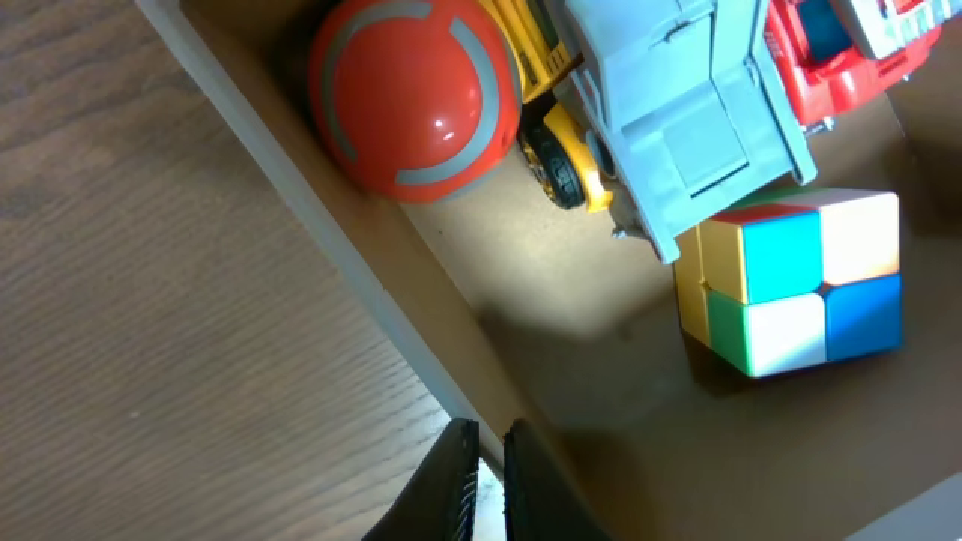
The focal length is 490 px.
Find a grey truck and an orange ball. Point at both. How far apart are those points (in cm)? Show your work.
Grey truck: at (684, 120), depth ≈ 11.9 cm
Orange ball: at (414, 96), depth ≈ 10.8 cm
Difference in the image plane ≈ 6.5 cm
Depth difference = 11.9 − 10.8 = 1.1 cm
Straight-line distance = √(difference in the image plane² + depth difference²) = √(6.5² + 1.1²) = 6.6 cm
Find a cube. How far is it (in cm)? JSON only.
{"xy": [789, 278], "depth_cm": 14.4}
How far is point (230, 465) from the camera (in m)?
0.202
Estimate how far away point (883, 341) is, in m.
0.149
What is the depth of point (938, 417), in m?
0.129
